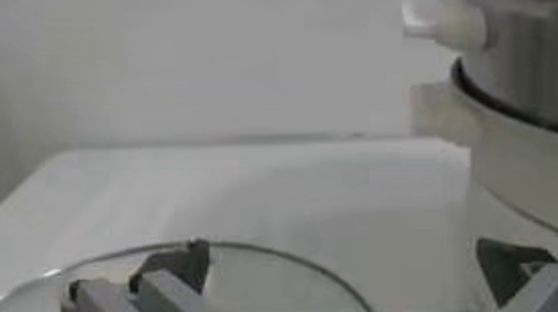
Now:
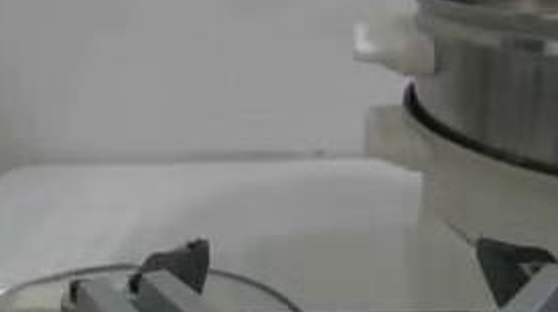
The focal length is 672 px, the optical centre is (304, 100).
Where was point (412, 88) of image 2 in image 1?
[460, 63]
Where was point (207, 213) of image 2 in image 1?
[253, 194]
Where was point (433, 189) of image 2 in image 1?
[483, 164]
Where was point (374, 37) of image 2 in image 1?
[422, 12]
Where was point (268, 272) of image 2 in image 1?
[315, 250]
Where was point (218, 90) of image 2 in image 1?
[257, 72]
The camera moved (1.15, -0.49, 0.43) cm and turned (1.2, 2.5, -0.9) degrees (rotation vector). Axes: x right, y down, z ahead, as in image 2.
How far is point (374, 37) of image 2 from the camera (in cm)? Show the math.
Match in image 1: (422, 12)
Lens distortion: small
Without the rotation = (422, 12) rotated by (-1.2, -2.5, 0.9) degrees = (393, 28)
Parallax in x = 393 - 374 = 19 px
Pixels from centre = 393 - 304 = 89 px
Depth = (focal length * move right - pixels from centre * move ahead) / parallax = (672 * 1.15 - 89 * 0.43) / 19 = (772.8 - 38.27) / 19 = 734.53 / 19 = 38.7 cm
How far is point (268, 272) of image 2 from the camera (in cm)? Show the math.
Match in image 1: (315, 250)
Lens distortion: small
Without the rotation = (315, 250) rotated by (-1.2, -2.5, 0.9) degrees = (283, 265)
Parallax in x = 283 - 268 = 15 px
Pixels from centre = 283 - 304 = -21 px
Depth = (focal length * move right - pixels from centre * move ahead) / parallax = (672 * 1.15 - (-21) * 0.43) / 15 = (772.8 - (-9.03)) / 15 = 781.83 / 15 = 52.1 cm
